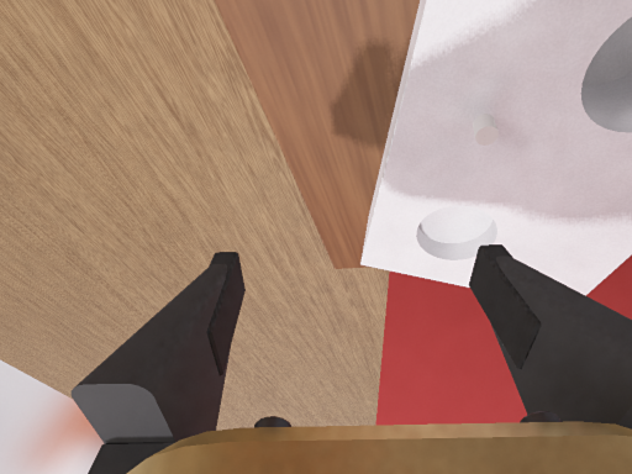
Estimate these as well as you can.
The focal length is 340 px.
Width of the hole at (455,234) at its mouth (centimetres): 4 cm
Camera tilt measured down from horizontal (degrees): 43 deg
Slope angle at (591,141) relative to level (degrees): 0 deg
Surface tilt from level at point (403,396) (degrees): 90 deg
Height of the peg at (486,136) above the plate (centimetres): 1 cm
